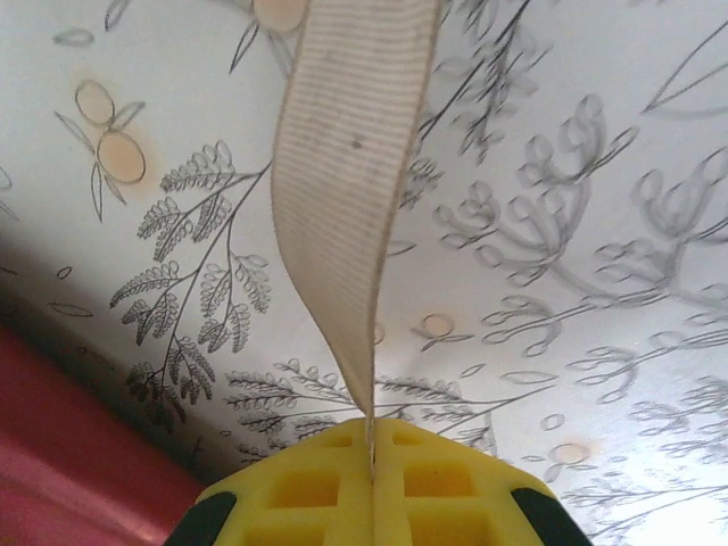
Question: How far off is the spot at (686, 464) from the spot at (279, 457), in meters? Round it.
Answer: around 0.10 meters

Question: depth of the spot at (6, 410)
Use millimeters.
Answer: around 109 millimeters

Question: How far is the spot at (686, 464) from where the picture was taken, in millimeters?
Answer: around 111 millimeters

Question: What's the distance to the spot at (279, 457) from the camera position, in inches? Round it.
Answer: around 3 inches

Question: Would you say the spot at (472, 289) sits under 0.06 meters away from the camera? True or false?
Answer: false

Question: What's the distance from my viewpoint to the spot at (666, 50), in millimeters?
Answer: around 64 millimeters

